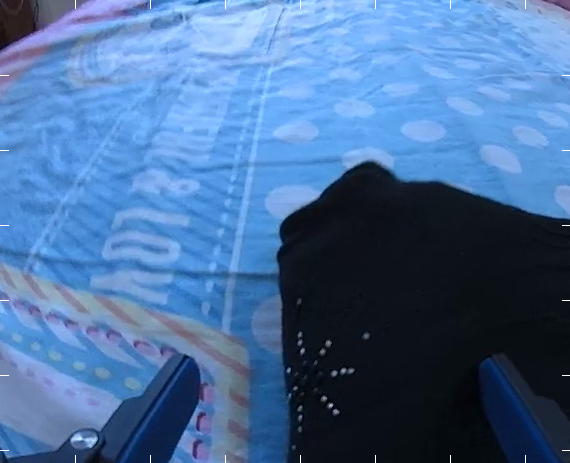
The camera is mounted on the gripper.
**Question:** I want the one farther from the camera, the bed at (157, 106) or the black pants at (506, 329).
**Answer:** the bed

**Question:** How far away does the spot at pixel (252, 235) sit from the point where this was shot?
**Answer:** about 7.7 in

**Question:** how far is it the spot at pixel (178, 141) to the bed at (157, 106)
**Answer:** about 2.9 in

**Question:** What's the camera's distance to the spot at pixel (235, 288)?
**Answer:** about 6.8 in

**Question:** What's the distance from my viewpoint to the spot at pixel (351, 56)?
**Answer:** about 14.4 in

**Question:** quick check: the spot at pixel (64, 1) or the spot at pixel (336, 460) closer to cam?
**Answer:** the spot at pixel (336, 460)

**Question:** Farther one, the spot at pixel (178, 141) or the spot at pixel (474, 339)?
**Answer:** the spot at pixel (178, 141)

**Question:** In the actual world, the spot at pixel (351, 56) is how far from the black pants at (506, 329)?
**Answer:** about 13.2 in

